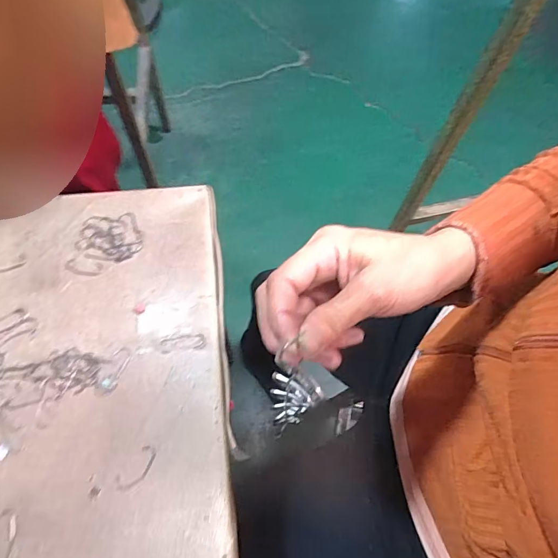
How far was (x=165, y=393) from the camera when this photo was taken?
36.7 cm

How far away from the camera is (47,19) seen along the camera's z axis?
48.4 cm

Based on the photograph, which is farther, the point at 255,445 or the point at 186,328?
the point at 255,445

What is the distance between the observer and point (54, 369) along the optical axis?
1.219 feet

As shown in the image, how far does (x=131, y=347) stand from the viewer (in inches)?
15.10

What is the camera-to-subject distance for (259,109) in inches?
66.18

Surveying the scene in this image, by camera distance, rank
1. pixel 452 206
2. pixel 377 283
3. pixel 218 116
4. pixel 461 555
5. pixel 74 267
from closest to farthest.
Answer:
pixel 377 283 → pixel 461 555 → pixel 74 267 → pixel 452 206 → pixel 218 116

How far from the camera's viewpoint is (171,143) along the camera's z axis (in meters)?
1.506

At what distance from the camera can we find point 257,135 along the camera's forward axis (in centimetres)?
162.3

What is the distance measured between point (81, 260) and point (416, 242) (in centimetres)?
33.1

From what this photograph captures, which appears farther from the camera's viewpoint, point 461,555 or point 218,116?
point 218,116

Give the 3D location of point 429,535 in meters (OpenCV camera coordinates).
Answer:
(0.135, 0.230, 0.366)

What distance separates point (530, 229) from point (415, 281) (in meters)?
0.117

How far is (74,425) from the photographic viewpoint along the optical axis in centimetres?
35.5

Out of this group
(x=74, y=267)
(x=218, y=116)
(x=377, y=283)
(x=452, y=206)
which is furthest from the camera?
(x=218, y=116)

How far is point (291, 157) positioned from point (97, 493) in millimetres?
1421

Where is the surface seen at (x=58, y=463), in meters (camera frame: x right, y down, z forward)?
(-0.182, 0.153, 0.343)

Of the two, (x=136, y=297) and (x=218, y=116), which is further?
(x=218, y=116)

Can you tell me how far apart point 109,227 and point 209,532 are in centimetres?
30.3

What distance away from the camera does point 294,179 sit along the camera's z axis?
1517 millimetres

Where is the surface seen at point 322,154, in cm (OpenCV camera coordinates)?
(17.3, -50.0, 164.3)

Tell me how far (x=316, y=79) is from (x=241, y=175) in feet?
2.205

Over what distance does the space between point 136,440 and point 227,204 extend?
1.122 metres
